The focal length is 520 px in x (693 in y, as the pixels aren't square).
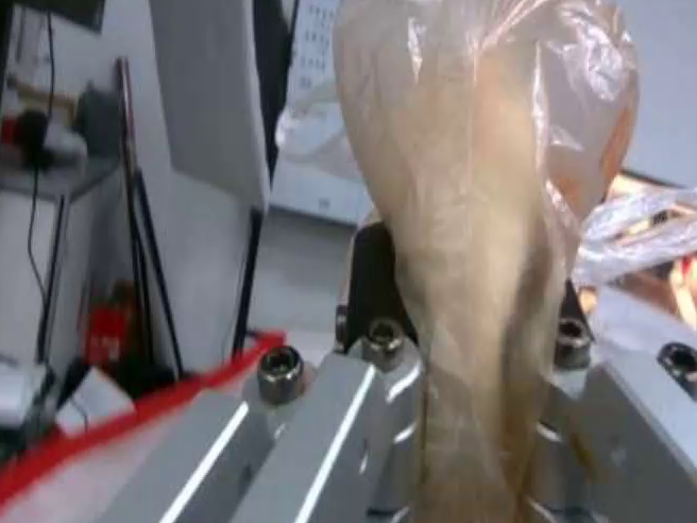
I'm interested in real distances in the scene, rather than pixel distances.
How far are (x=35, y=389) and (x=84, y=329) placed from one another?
1.261m

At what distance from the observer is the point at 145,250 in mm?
2707

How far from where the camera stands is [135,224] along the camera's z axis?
2.574 metres

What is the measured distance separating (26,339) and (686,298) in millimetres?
1750

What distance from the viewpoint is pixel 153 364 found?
105.00 inches

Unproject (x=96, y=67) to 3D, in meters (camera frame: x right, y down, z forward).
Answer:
(-1.198, -0.700, 2.569)

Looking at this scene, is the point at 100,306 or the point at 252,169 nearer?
the point at 252,169

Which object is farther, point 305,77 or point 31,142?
point 305,77

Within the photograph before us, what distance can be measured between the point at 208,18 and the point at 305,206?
4.049 ft

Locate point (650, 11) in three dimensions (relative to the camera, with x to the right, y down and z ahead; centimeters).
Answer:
(175.0, -108.6, 278.7)

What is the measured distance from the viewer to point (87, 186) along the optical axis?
190.4 cm

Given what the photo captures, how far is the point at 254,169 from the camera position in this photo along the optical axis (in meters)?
1.538

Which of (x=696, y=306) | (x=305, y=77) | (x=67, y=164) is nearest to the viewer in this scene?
(x=696, y=306)

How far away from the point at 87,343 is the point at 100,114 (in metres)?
0.747

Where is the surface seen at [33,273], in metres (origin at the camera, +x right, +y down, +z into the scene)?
(-0.897, 0.023, 1.585)

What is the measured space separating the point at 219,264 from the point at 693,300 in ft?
7.606

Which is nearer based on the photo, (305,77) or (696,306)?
(696,306)

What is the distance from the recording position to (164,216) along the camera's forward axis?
2.776 meters

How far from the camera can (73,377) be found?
209.9 centimetres

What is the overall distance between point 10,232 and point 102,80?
1.242 m

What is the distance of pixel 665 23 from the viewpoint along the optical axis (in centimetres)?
281.1

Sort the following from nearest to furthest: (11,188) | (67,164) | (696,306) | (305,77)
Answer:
(696,306) → (11,188) → (67,164) → (305,77)

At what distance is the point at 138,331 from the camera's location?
266.3cm
